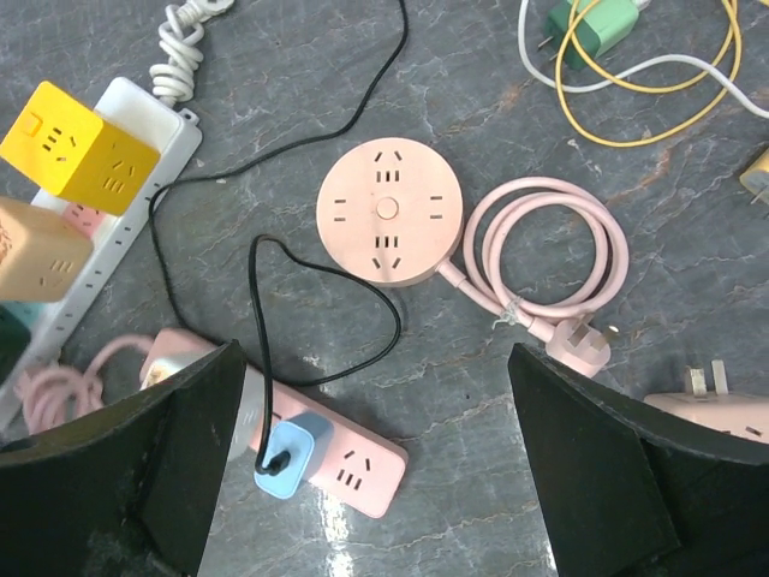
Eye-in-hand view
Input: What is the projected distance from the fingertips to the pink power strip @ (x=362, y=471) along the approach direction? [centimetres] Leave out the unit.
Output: 2.6
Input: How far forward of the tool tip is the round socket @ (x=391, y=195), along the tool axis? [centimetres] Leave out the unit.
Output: 17.3
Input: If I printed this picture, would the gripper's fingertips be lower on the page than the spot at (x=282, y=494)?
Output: no
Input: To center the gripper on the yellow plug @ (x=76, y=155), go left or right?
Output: left
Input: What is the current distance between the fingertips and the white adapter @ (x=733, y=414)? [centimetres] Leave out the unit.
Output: 21.1
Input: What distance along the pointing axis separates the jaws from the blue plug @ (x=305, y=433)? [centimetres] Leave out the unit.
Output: 3.5
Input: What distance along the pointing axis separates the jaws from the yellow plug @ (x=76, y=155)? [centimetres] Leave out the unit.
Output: 17.8
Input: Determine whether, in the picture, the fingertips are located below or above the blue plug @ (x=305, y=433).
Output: above
